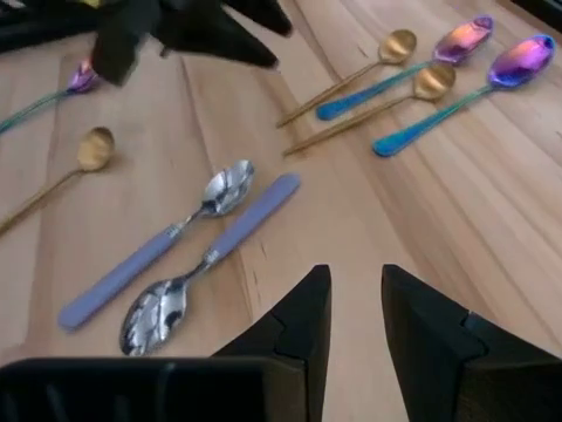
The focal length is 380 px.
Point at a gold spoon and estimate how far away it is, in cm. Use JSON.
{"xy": [396, 48], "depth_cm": 39.1}
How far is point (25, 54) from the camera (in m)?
0.47
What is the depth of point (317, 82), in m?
0.38
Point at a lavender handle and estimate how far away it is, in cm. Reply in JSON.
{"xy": [82, 308], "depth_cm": 24.5}
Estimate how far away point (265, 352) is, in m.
0.06
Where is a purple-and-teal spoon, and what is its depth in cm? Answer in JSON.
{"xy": [84, 81], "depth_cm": 40.1}
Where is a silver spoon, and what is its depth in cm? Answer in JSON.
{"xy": [227, 188], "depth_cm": 28.5}
